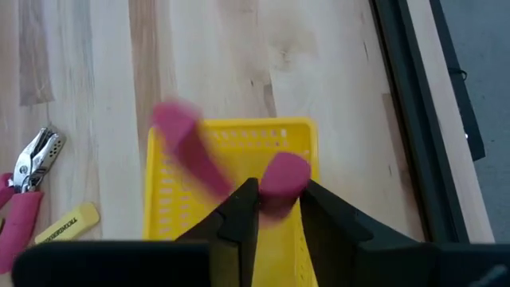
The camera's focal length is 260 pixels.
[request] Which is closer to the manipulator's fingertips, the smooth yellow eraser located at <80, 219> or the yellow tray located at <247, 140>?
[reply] The yellow tray is nearer.
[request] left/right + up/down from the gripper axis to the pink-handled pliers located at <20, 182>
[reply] To line the gripper up with the pink-handled pliers located at <20, 182> in its own frame, it should move 9.2 in to the left and 2.5 in down.
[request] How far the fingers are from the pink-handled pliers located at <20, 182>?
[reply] 10.7 in.
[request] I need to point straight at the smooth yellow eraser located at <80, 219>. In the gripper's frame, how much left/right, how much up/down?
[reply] Shift 6.7 in to the left and 3.6 in down.
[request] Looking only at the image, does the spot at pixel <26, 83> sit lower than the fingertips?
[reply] No.
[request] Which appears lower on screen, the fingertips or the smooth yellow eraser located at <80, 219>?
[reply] The smooth yellow eraser located at <80, 219> is lower in the picture.
